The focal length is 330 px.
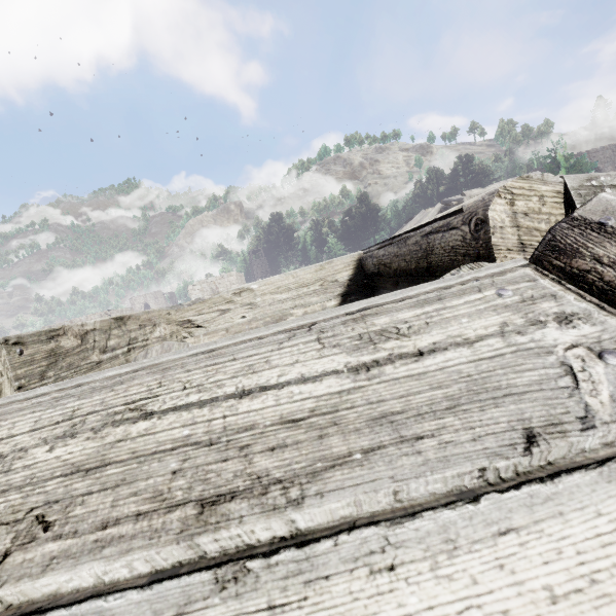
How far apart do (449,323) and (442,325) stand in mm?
20

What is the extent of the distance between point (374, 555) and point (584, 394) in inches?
20.0

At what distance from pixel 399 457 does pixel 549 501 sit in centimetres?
23

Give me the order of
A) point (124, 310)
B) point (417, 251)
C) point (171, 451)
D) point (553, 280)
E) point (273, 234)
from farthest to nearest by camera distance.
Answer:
point (273, 234) → point (124, 310) → point (417, 251) → point (553, 280) → point (171, 451)

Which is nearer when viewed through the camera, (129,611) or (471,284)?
(129,611)

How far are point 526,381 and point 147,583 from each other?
2.65ft

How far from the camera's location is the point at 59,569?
59 centimetres

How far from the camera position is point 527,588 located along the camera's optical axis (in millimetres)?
454

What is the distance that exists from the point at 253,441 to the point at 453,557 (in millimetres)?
415

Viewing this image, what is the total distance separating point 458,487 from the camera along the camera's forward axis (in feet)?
1.87

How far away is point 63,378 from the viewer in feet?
5.62

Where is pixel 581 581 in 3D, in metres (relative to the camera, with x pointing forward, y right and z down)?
(0.45, 0.36, 0.37)

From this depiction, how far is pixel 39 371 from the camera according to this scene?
1.58 metres

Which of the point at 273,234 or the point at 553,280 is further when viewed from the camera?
the point at 273,234

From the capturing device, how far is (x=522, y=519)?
0.52 m

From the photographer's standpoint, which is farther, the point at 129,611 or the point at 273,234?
the point at 273,234

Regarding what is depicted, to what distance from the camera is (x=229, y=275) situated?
104 ft

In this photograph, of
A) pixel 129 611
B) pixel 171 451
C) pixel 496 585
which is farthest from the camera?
pixel 171 451

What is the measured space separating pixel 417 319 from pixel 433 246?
0.91 meters

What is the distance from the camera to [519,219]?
1225 millimetres

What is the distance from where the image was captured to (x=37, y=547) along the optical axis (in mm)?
634

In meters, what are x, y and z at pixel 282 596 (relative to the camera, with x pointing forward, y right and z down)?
(0.50, -0.04, 0.44)

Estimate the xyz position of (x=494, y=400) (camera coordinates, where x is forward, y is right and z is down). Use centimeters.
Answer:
(69, 38, 19)
